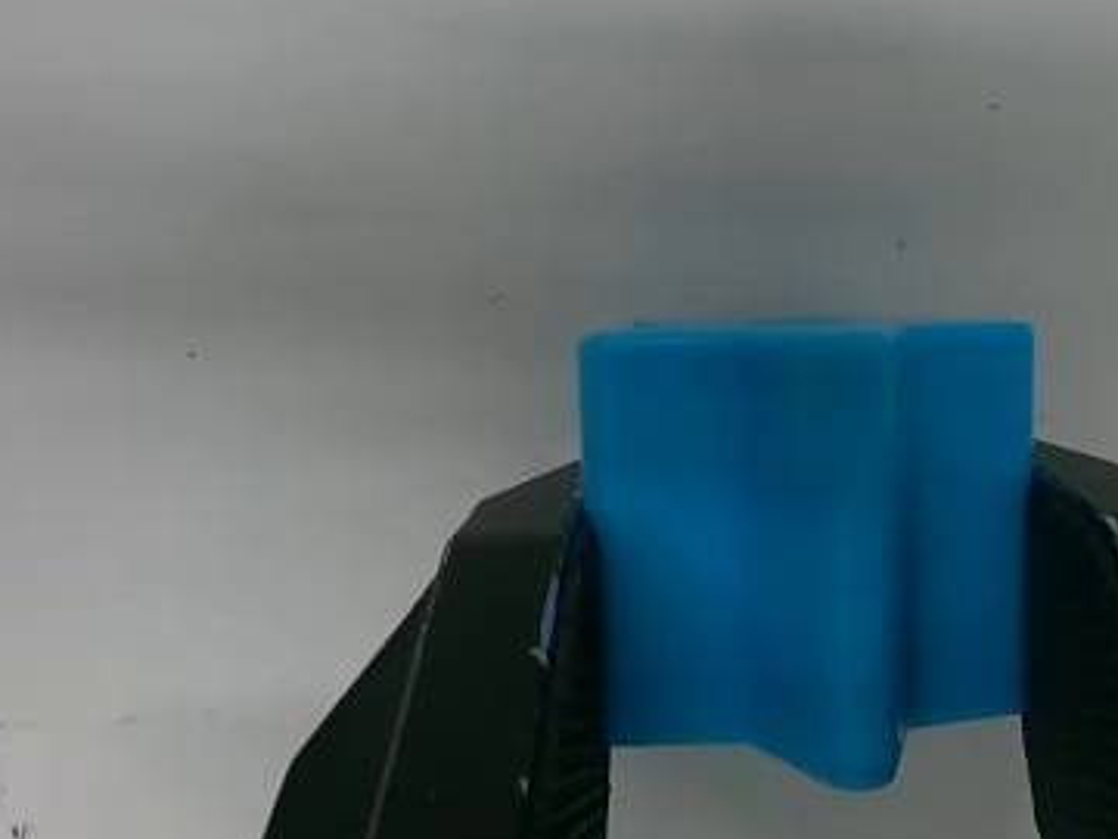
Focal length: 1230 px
The width across the blue block located at x=808, y=563 works out to 29 millimetres.
The blue block located at x=808, y=563 is at a depth of 79 millimetres.
